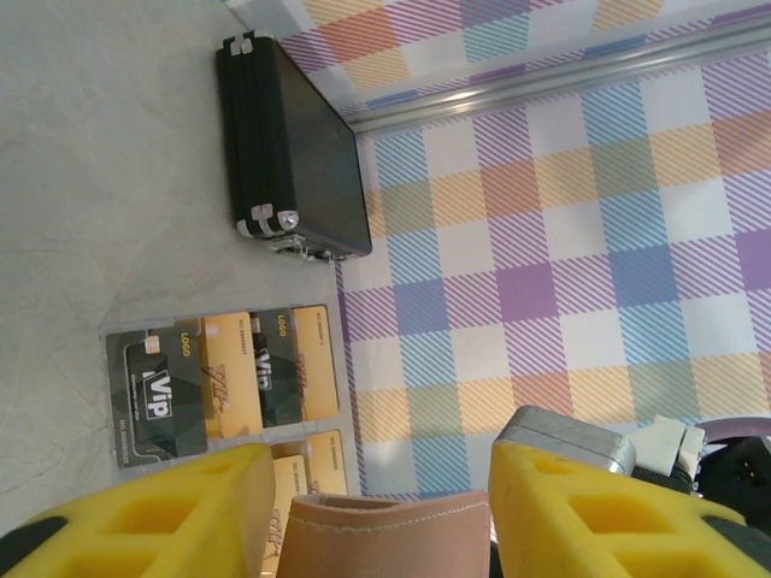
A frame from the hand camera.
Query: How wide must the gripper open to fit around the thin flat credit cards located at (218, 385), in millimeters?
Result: 36 millimeters
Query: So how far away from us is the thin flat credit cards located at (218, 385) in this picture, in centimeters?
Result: 32.8 centimeters
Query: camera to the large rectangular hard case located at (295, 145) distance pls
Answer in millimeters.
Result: 485 millimeters
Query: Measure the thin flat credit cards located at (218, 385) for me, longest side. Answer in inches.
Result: 3.4 inches
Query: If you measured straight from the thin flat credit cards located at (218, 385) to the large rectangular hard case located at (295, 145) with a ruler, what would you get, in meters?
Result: 0.268 meters
